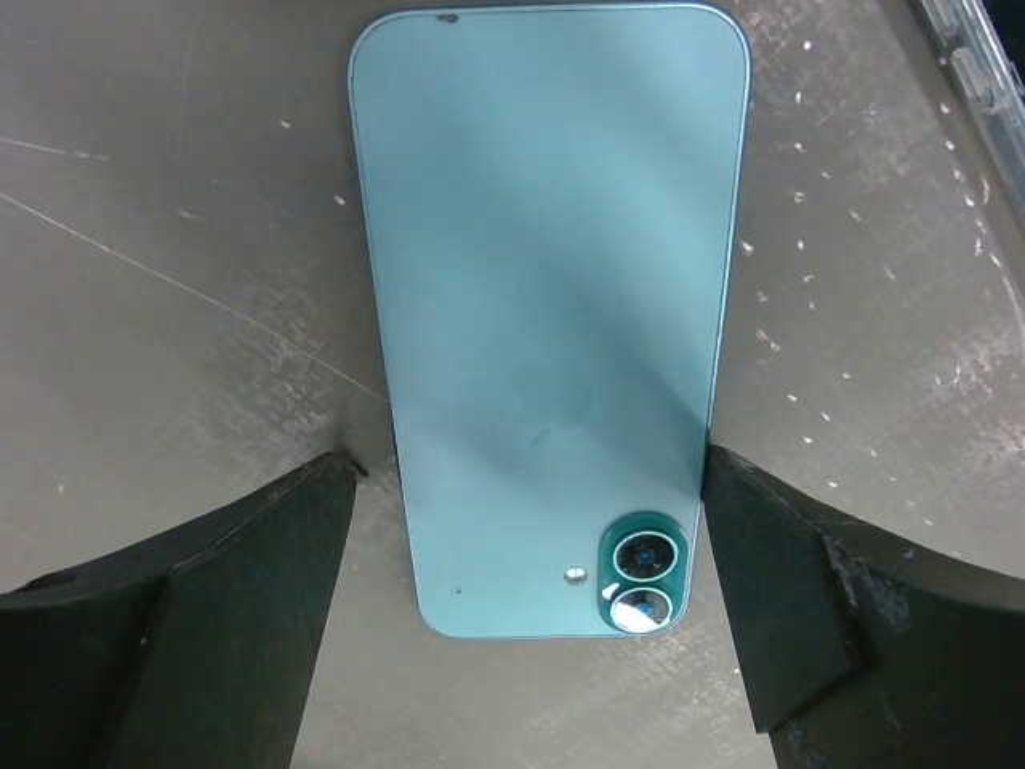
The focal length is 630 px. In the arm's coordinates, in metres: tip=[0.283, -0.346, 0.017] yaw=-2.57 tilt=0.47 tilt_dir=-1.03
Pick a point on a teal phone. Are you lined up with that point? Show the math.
Teal phone: pixel (550, 151)
Where the gripper would land: (524, 466)
Gap right in the picture ~ 0.006 m
Gap up in the picture ~ 0.070 m
Picture right, in the arm's axes = (cos(yaw), sin(yaw)) = (cos(-2.57), sin(-2.57)) = (-0.841, -0.541)
Picture up, in the arm's axes = (-sin(yaw), cos(yaw)) = (0.541, -0.841)
Move = gap right * picture right + gap up * picture up = 0.006 * (-0.841, -0.541) + 0.070 * (0.541, -0.841) = (0.033, -0.062) m
New position = tip + move = (0.283, -0.346) + (0.033, -0.062) = (0.316, -0.408) m
Length of the move = sqrt(0.033**2 + (-0.062)**2) = 0.070 m
Lined up (within 0.02 m)? 0.070 >= 0.02, so no
